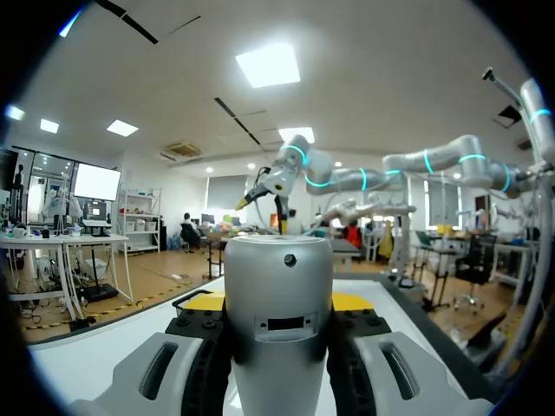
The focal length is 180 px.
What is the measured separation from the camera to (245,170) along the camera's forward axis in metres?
5.126

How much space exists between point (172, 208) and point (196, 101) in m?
3.675

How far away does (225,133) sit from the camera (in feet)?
10.381

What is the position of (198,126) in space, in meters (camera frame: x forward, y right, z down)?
(2.802, -1.507, -1.574)

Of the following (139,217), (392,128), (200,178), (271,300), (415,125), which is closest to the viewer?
(271,300)

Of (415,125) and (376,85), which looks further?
(415,125)

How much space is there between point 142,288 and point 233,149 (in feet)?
11.296

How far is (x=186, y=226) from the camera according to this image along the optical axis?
15.774 ft

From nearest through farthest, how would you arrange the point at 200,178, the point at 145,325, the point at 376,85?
the point at 145,325 → the point at 376,85 → the point at 200,178

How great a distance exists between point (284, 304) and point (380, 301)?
522 millimetres

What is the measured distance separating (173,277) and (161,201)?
115.60 inches

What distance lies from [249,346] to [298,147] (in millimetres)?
634

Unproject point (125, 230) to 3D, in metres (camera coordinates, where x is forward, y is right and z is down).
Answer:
(3.010, -3.515, 0.359)

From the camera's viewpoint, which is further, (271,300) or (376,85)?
(376,85)

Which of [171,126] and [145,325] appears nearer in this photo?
[145,325]

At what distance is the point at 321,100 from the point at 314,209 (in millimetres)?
2929

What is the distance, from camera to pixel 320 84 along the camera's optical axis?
1.817m

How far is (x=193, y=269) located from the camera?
10.116 feet

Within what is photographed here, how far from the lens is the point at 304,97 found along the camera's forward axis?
212.0cm

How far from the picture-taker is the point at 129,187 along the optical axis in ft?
11.115

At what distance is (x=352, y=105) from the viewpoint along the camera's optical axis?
7.092 ft

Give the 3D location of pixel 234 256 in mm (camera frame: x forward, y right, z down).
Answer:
(76, -20, 19)

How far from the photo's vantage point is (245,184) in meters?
5.138
